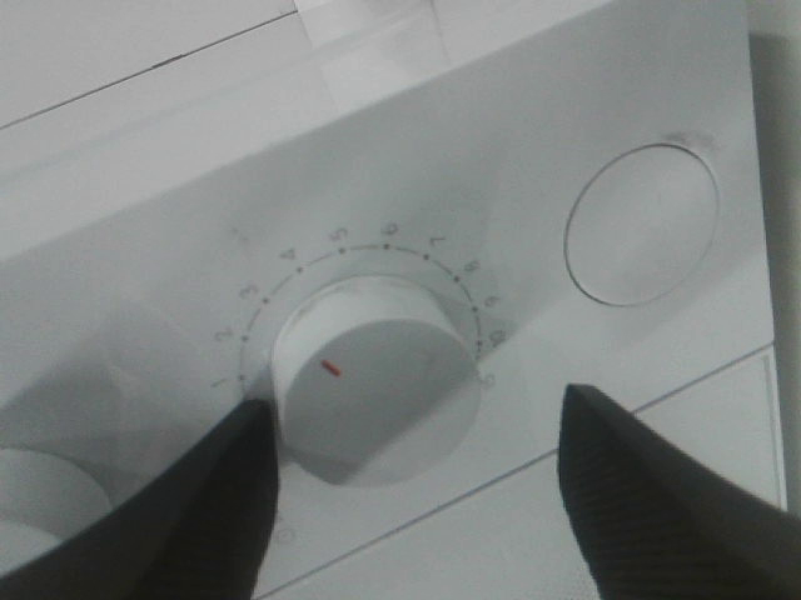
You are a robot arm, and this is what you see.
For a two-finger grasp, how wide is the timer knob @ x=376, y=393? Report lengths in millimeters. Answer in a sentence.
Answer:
The real-world width of the timer knob @ x=376, y=393 is close to 36 millimeters.
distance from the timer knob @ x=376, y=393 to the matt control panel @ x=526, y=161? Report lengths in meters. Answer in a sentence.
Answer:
The distance separating the timer knob @ x=376, y=393 and the matt control panel @ x=526, y=161 is roughly 0.050 meters.
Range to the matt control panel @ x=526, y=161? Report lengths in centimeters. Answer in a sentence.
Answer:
From the lens, the matt control panel @ x=526, y=161 is about 11.6 centimeters away.
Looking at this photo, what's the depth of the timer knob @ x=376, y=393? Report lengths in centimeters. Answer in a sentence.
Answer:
From the viewpoint of this photo, the timer knob @ x=376, y=393 is 10.7 centimeters away.
